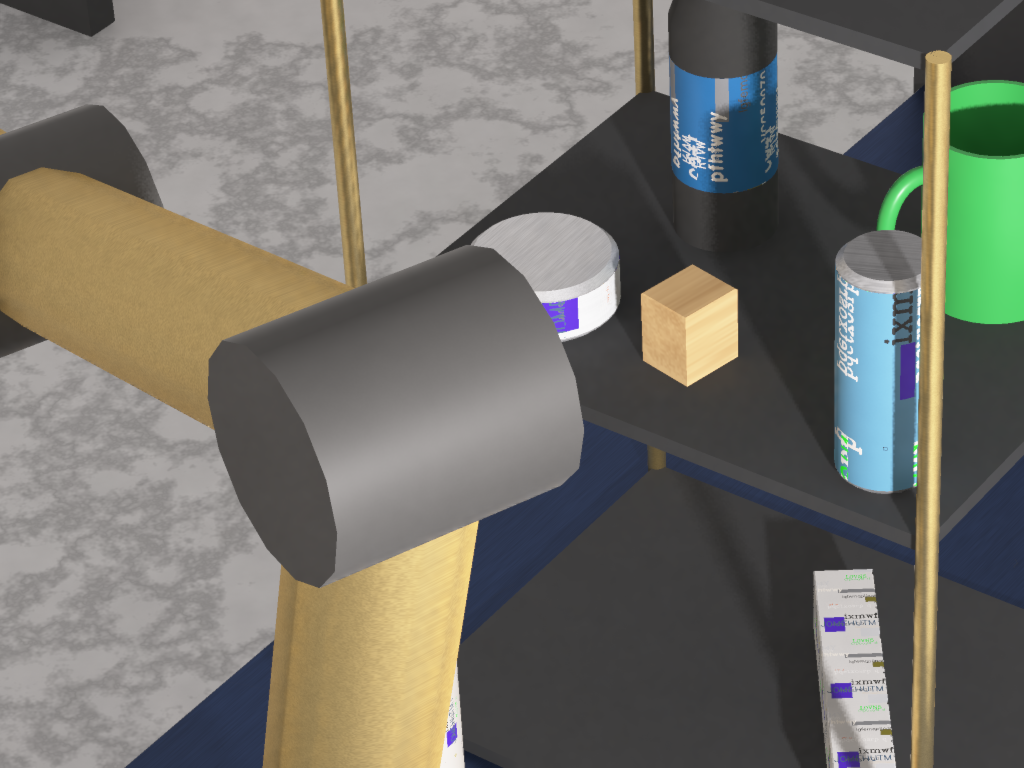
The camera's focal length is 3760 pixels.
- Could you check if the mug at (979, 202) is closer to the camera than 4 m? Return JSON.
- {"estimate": true}
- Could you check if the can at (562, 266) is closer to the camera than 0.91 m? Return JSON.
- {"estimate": false}
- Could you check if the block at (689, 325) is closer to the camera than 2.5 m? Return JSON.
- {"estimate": true}
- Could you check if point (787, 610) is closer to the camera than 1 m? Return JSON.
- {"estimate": false}
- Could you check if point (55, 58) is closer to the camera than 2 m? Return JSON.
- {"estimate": false}
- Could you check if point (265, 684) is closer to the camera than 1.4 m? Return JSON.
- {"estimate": false}
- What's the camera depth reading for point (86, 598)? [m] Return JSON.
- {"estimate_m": 3.58}
